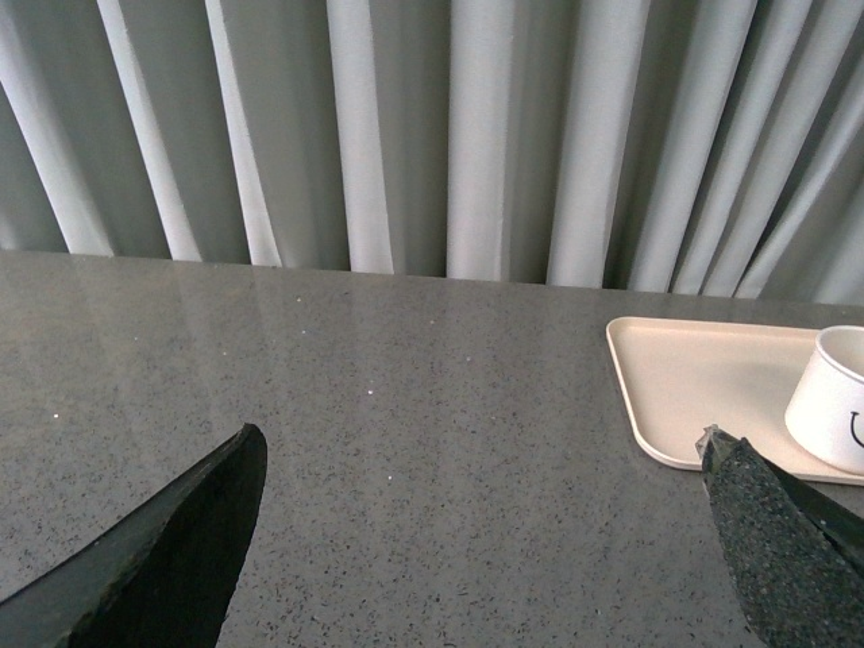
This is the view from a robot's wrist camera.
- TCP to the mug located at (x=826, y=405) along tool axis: 23.7 centimeters.
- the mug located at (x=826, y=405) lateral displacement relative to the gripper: Right by 28.4 centimeters.
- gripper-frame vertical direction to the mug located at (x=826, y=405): Down.
